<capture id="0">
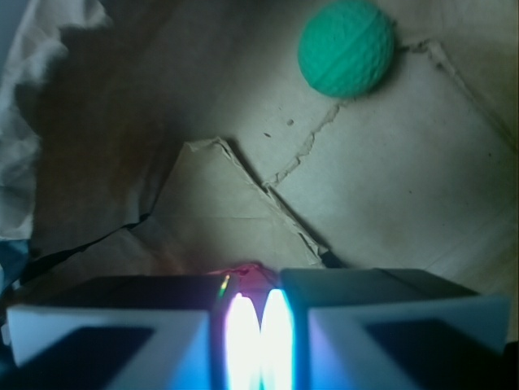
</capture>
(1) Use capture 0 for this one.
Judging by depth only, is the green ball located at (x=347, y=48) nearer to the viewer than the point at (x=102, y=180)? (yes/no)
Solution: Yes.
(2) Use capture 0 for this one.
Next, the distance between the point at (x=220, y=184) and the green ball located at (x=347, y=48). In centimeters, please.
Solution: 10.5 centimetres.
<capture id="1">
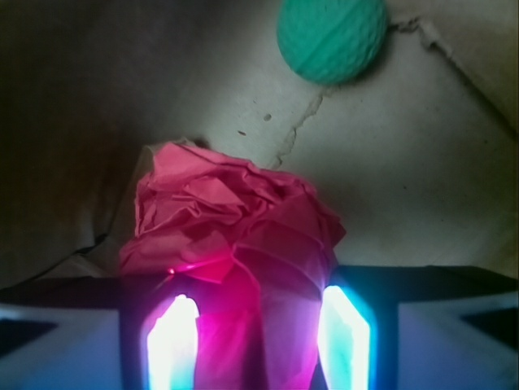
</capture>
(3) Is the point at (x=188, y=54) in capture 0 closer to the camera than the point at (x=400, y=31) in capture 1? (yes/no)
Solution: No.
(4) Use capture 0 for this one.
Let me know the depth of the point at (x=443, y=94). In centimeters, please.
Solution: 11.7 centimetres.
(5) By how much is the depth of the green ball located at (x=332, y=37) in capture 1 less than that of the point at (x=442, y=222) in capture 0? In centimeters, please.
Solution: 3.7 centimetres.
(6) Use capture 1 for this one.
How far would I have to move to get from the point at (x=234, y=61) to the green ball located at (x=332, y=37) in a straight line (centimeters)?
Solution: 5.2 centimetres.
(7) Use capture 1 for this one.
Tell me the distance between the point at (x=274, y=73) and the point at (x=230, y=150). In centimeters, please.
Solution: 4.3 centimetres.
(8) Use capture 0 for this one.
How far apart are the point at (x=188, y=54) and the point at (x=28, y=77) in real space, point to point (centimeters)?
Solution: 8.5 centimetres.
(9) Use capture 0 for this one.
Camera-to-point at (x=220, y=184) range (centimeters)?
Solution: 17.6 centimetres.
